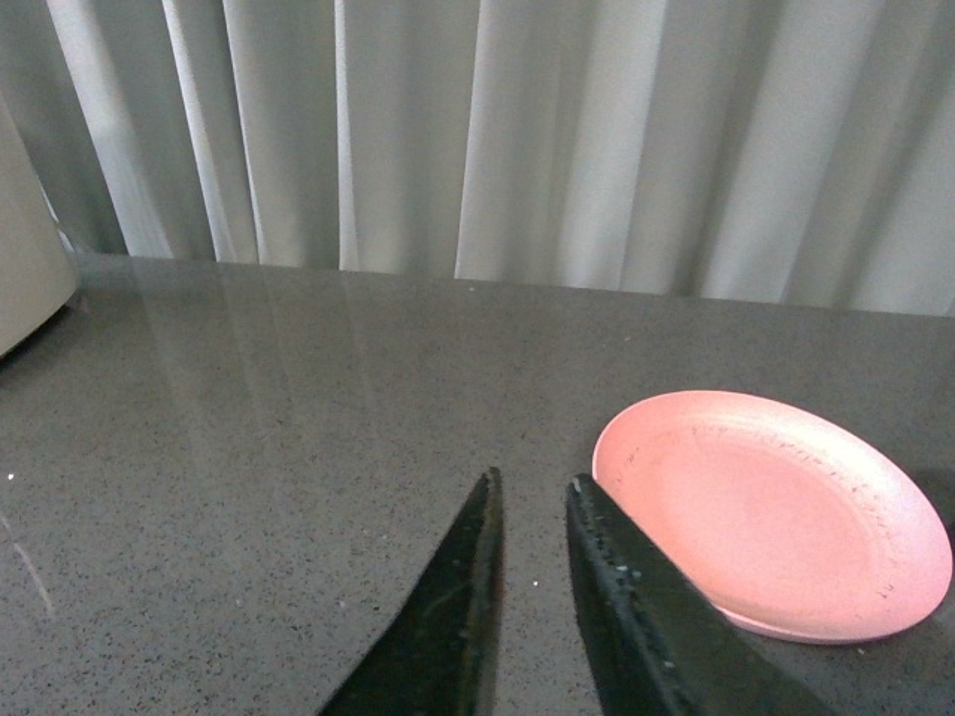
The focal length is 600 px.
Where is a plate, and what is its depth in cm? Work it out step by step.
Position in the image: (811, 540)
Edges: (664, 394), (901, 630)
Apparent size = sqrt((901 - 664)^2 + (630 - 394)^2) = 334 px
Physical size ≈ 22.1 cm
Distance = focal length * physical size / apparent size = 600 * 22.1 / 334 = 39.7 cm
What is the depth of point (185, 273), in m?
0.78
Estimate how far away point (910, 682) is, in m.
0.31
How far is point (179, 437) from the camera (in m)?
0.49
